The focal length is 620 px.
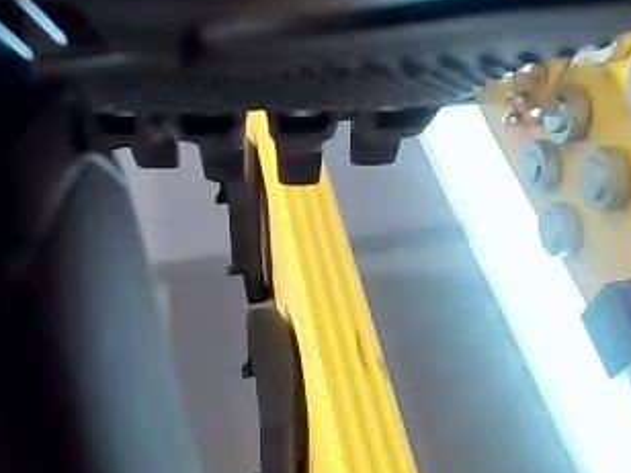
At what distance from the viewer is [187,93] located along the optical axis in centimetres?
7.8

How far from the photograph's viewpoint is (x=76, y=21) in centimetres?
5.8

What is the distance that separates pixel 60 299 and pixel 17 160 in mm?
13

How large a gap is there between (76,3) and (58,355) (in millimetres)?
33

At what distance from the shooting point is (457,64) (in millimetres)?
76

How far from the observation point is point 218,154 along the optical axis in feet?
0.417

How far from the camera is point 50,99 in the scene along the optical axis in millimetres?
59

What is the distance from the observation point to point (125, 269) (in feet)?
0.228

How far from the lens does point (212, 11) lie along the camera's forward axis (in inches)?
2.39

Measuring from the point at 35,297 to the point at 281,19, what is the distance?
3.8cm

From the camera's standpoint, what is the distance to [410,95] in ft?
0.285

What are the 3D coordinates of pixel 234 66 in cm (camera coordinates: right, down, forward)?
(-1.0, -2.0, 7.3)

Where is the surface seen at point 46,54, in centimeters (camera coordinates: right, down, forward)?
(-2.7, -1.8, 5.9)

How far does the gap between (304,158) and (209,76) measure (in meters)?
0.067

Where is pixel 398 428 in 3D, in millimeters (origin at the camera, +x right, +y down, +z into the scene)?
(47, 114, 379)

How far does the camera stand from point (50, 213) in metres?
0.055
